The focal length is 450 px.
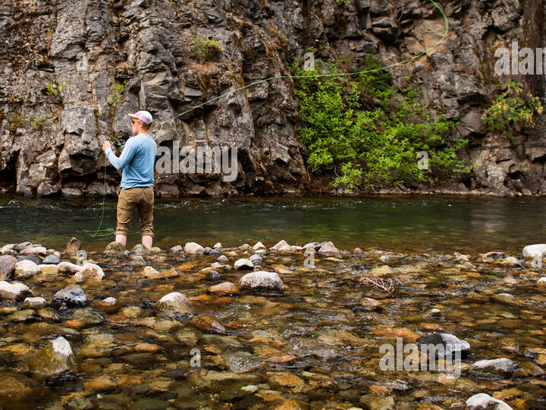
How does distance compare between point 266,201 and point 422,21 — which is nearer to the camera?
point 266,201

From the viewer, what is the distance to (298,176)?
58.8ft

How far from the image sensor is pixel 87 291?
411 cm

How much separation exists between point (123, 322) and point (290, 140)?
15.3 metres

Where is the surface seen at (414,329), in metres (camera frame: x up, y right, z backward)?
(-0.95, 1.05, -3.71)

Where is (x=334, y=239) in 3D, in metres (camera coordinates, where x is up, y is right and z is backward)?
(-0.63, 1.06, -8.52)

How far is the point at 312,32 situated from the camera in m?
22.5

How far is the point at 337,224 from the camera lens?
10391 millimetres

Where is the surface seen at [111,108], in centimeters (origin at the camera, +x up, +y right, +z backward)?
(321, -534, -1404)

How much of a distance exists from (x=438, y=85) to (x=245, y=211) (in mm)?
14564

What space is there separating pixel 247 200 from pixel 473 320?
1096 cm

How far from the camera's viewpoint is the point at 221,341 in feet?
10.4

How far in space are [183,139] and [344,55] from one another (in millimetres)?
11805

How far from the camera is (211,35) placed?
1667 centimetres

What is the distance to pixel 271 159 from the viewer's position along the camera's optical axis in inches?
672

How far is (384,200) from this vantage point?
16.7 metres

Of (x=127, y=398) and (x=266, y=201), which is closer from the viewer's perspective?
(x=127, y=398)

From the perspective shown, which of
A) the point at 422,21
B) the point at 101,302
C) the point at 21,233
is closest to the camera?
the point at 101,302

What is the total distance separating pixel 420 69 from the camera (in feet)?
74.5

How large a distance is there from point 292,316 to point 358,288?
1.27 meters

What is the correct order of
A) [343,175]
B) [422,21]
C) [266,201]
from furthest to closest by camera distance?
[422,21] > [343,175] > [266,201]

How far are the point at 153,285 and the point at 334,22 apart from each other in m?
21.6

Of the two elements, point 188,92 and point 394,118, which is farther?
point 394,118
